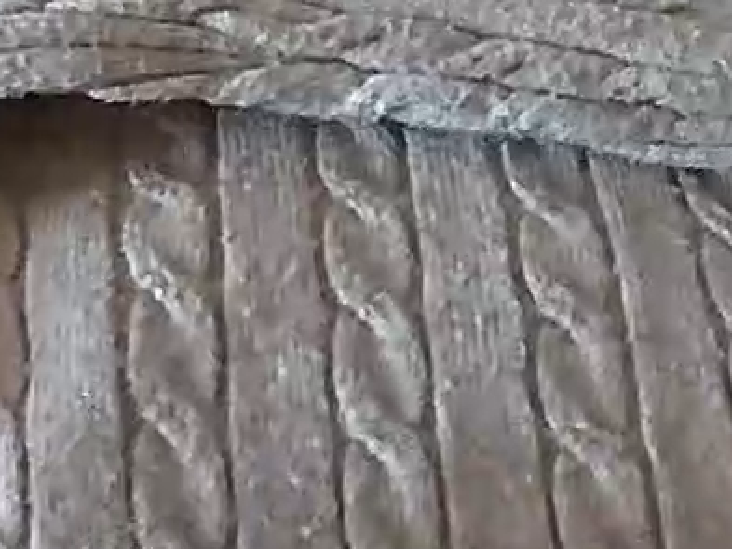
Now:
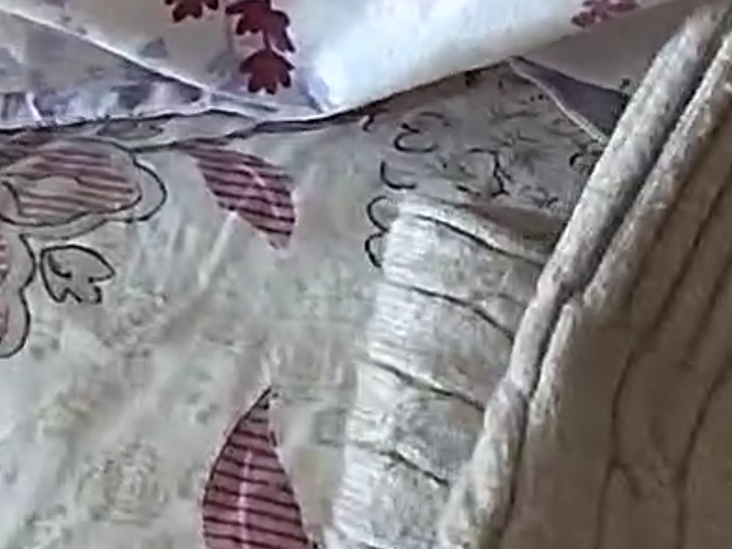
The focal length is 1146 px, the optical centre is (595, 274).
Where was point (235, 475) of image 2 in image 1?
out of view
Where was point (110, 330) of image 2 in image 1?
out of view
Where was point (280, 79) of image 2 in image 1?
out of view
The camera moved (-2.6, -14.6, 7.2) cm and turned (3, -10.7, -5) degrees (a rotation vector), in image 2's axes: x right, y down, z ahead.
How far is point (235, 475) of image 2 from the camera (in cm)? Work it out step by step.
Match in image 1: out of view, so can't triangulate
Depth ≈ 16.6 cm
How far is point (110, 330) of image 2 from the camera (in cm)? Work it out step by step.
Match in image 1: out of view, so can't triangulate
Depth ≈ 17.5 cm
